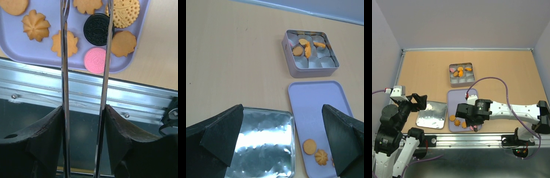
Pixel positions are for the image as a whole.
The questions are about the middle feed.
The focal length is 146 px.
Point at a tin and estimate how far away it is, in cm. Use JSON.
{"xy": [313, 73], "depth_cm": 51.7}
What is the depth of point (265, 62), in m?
0.511
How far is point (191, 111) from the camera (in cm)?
37.5
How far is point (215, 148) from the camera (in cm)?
9.3
